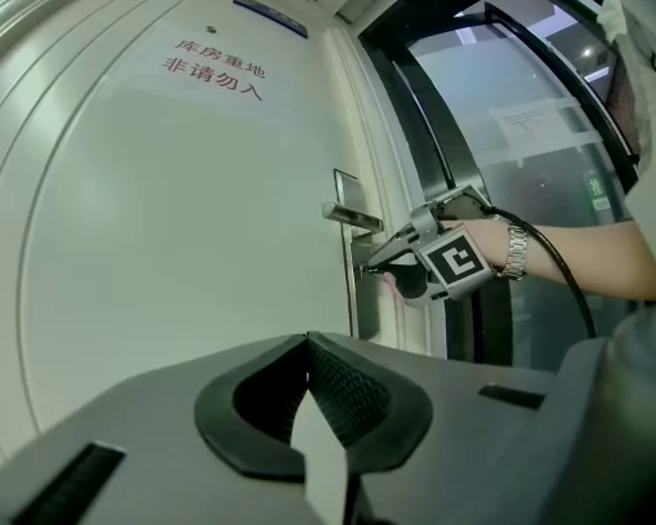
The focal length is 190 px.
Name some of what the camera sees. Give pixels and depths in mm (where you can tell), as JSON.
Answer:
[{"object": "lock plate", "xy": [367, 305], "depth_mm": 348}, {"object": "handle", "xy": [351, 216], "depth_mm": 260}, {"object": "wristwatch", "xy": [516, 252]}]

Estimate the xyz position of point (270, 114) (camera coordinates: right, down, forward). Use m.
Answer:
(-0.097, -0.260, 0.273)

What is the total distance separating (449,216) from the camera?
25.1 centimetres

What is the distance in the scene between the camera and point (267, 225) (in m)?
0.249

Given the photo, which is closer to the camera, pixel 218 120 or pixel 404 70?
pixel 218 120

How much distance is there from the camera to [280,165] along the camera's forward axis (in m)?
0.275

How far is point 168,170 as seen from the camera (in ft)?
0.545

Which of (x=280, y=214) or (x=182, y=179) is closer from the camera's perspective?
(x=182, y=179)

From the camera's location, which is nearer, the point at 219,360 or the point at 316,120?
the point at 219,360

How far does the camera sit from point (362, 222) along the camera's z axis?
0.920 feet

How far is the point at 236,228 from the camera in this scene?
0.220 metres

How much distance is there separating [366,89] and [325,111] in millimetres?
240

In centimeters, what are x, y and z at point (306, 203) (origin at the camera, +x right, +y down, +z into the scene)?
(-3.4, -9.5, 29.8)

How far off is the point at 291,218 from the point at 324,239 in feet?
0.212

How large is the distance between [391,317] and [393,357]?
29.8 cm

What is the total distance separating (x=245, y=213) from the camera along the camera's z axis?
9.03 inches

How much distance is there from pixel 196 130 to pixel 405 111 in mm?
811

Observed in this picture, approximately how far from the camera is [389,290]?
1.207ft
